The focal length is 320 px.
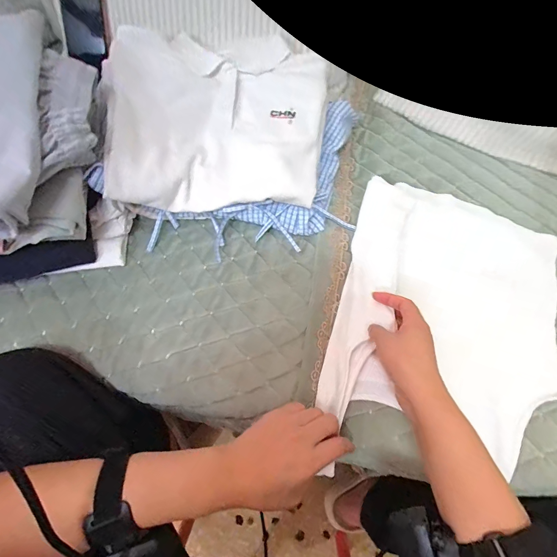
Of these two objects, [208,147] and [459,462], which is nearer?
[459,462]

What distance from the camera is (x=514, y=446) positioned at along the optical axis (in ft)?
1.176

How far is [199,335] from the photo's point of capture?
0.410 m

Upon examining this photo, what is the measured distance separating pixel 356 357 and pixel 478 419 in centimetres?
15.4

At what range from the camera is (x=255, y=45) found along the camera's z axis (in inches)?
20.65

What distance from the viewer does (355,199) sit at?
1.718ft

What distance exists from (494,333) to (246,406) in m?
0.329

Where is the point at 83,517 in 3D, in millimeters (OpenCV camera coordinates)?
(-160, 197, 262)

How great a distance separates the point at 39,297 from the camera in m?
0.440

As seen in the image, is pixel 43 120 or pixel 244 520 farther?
pixel 244 520

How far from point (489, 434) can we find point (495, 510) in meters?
0.146

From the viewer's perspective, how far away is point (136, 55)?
0.484 meters

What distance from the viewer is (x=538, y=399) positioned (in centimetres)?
37.2

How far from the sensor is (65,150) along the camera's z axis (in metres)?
0.380

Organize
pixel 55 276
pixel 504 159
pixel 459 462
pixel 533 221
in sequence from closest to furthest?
pixel 459 462, pixel 55 276, pixel 533 221, pixel 504 159

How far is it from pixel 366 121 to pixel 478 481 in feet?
1.878

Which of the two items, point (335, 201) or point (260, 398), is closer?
point (260, 398)

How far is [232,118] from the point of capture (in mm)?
492

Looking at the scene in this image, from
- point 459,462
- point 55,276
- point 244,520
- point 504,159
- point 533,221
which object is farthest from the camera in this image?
point 244,520

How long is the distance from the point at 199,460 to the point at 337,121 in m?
0.510

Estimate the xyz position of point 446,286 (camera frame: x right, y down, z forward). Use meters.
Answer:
(0.230, 0.011, 0.436)

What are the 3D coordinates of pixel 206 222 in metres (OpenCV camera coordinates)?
(-0.113, -0.088, 0.501)

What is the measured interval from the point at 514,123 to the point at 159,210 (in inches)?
23.13
